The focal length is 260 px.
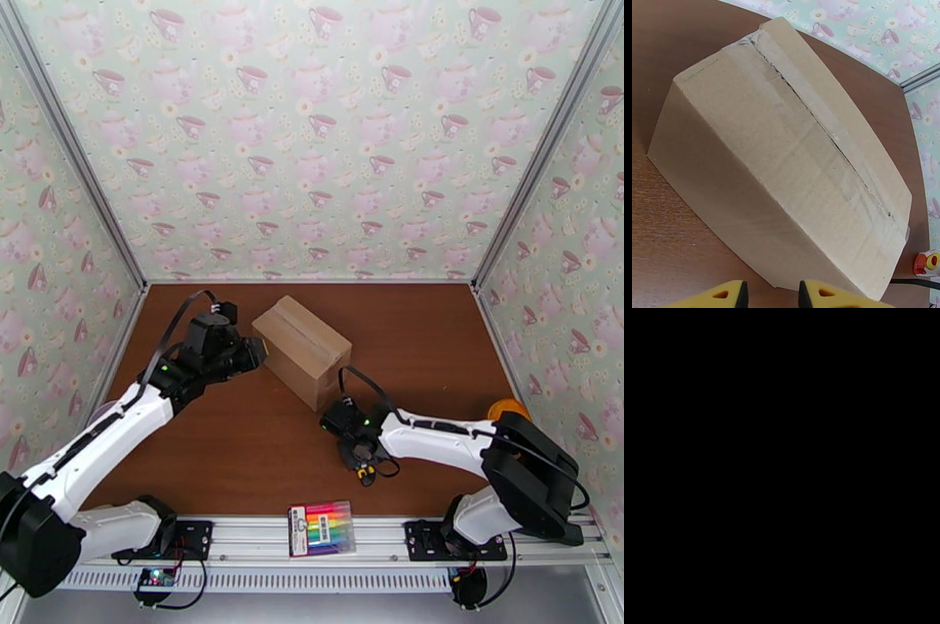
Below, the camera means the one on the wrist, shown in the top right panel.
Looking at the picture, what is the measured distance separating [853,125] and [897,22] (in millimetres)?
473

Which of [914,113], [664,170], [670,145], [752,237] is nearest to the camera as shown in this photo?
[670,145]

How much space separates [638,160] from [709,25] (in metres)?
0.247

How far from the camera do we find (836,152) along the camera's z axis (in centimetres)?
19.4

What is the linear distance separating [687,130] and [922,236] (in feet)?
2.118

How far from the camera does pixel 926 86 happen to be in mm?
735

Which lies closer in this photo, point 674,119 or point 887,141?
point 674,119

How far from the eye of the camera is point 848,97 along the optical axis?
23.3 centimetres

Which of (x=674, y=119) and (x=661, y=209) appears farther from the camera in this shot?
(x=661, y=209)

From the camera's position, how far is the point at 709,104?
145mm

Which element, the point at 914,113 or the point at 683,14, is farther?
the point at 914,113

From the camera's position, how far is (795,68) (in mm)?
196

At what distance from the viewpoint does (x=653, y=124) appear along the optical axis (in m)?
0.274

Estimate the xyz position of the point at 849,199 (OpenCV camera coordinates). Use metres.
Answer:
(0.048, 0.034, 0.188)

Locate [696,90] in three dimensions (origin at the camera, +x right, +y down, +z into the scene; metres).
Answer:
(-0.053, -0.038, 0.142)

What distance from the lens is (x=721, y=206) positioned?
0.212 m

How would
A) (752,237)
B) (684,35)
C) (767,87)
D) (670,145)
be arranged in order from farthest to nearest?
(684,35) → (752,237) → (670,145) → (767,87)

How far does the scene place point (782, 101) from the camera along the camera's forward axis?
17.6 centimetres

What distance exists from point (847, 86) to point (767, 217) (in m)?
0.437

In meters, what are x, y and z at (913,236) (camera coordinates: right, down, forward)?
(0.319, 0.202, 0.550)

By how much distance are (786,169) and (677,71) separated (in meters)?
0.241

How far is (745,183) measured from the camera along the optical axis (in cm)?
16.0

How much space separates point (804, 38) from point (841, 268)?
1.526 ft
